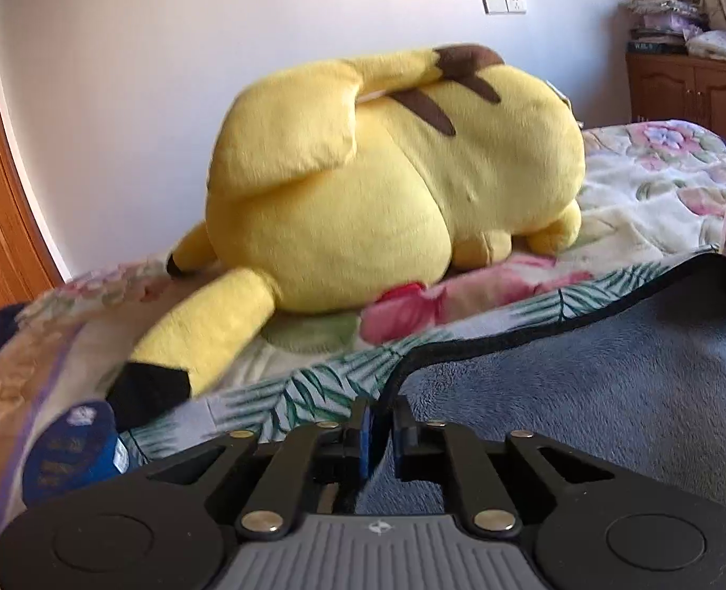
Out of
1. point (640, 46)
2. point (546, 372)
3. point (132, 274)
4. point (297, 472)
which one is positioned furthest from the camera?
point (640, 46)

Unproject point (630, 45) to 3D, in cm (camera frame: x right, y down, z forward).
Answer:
(110.3, -107.9, 111.7)

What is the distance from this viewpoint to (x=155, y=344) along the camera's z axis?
254 mm

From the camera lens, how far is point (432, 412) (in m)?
0.186

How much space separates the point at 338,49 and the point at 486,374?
1.266m

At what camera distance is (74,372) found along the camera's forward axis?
33.0cm

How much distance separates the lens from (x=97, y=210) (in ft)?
4.032

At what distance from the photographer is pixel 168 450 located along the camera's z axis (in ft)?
0.697

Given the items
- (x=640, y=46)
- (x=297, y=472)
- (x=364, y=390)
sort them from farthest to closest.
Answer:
(x=640, y=46) > (x=364, y=390) > (x=297, y=472)

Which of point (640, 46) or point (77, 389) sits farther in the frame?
point (640, 46)

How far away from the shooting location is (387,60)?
1.025 feet

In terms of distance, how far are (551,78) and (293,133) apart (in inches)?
56.40

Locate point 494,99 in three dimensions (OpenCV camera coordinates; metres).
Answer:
(0.119, -0.183, 0.319)

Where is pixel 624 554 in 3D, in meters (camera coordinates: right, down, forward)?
(0.040, 0.040, 0.041)

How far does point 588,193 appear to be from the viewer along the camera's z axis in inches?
18.14

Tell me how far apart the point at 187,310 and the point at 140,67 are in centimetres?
126.2

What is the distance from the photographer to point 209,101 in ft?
3.728

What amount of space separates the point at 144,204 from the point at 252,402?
1.322m

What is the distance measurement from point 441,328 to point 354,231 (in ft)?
0.331

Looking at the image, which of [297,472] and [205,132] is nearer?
[297,472]

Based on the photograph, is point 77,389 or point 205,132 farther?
point 205,132

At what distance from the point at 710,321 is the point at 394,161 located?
27.0 cm

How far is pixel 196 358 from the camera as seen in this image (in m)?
0.259
